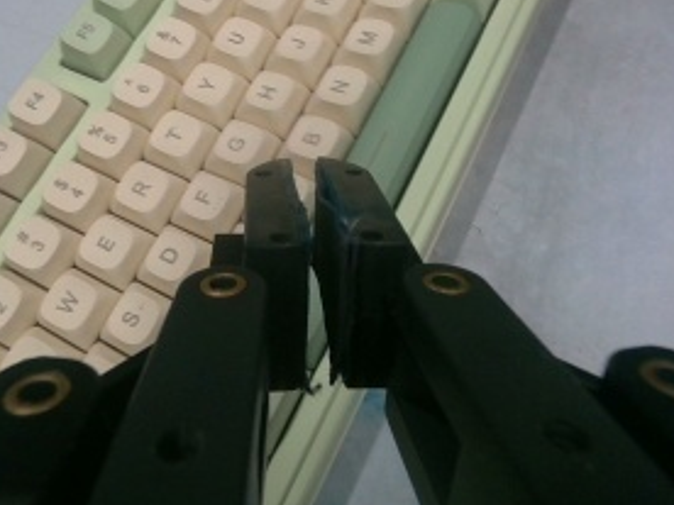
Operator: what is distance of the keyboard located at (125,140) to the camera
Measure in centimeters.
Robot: It's about 14.9 cm away.
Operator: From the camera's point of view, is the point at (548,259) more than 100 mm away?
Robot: Yes.
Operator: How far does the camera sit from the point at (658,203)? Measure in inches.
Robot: Approximately 6.5 in.
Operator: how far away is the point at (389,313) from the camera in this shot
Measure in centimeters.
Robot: I'd estimate 8.5 cm.
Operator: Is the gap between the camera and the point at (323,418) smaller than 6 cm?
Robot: No.
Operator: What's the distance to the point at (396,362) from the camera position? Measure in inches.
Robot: Depth: 3.4 in.
